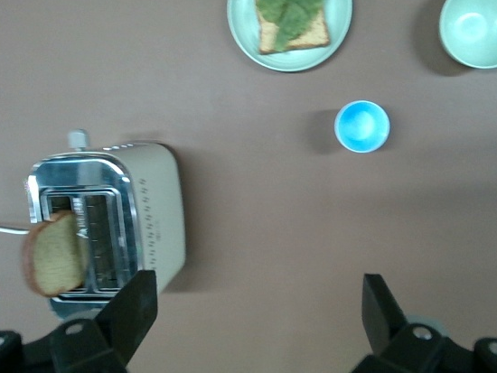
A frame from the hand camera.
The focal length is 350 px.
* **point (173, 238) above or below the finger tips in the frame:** above
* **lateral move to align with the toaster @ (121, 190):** 0.205m left
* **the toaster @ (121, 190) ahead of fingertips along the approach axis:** 0.304m
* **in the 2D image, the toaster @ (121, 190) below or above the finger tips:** above
